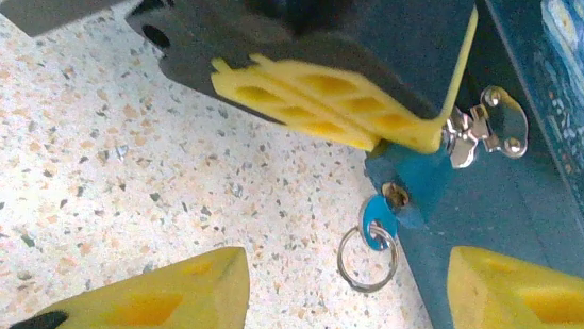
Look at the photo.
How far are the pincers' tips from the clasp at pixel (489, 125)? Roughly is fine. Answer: 0.07 m
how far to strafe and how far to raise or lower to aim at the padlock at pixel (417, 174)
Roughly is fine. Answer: right 0.02 m, up 0.01 m
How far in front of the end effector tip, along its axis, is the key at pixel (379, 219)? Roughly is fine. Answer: 0.08 m
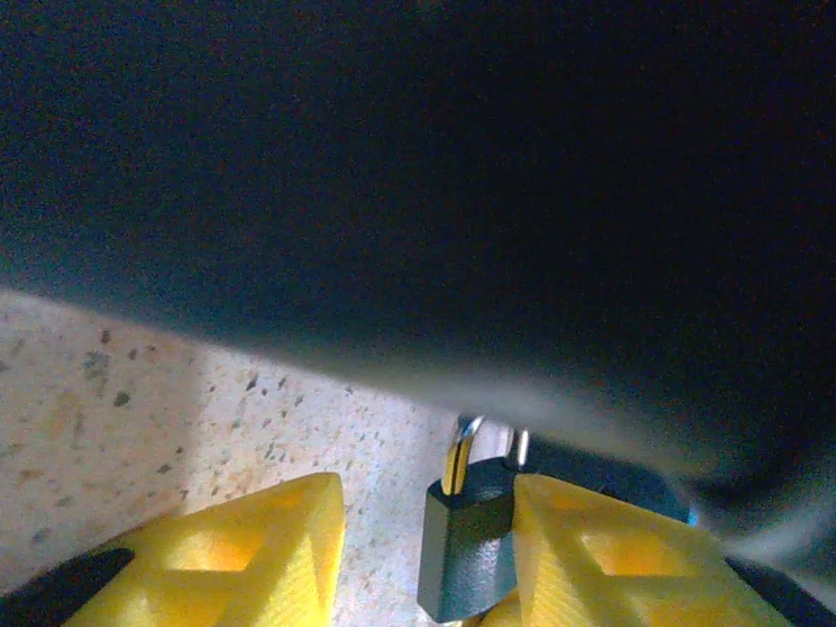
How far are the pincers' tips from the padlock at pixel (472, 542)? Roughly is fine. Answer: 0.01 m
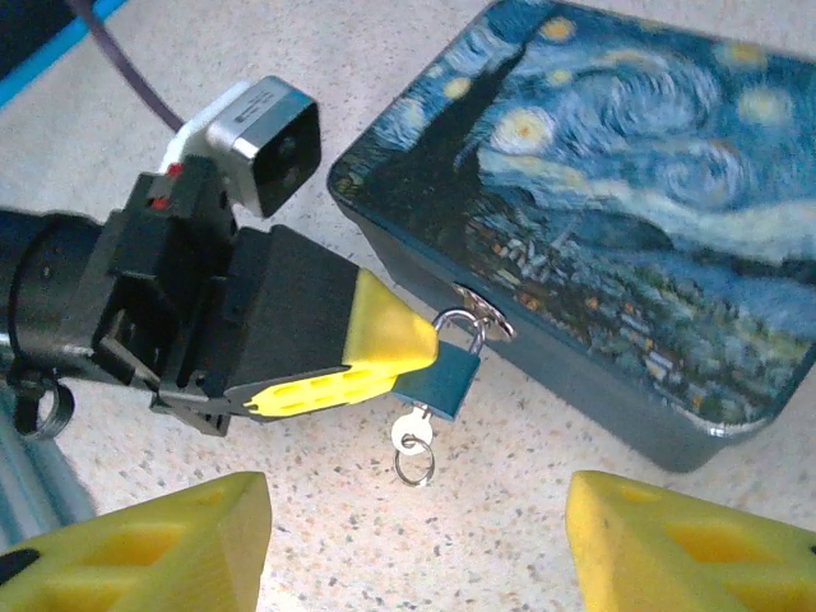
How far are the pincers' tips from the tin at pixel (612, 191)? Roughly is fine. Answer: 0.12 m
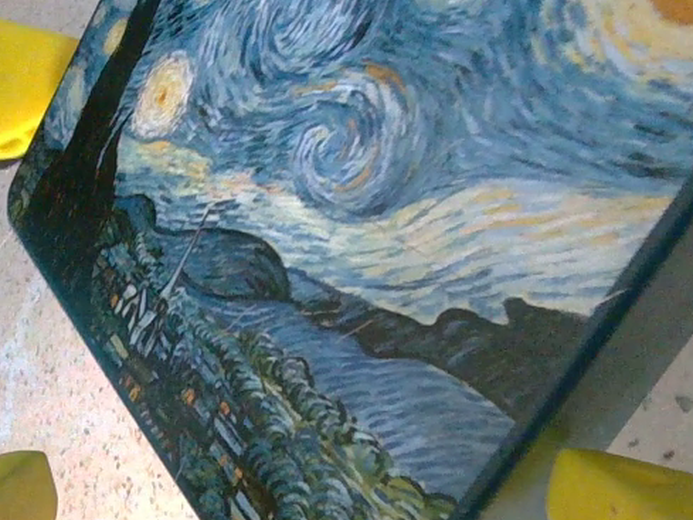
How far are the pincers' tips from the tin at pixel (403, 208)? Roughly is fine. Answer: 0.05 m
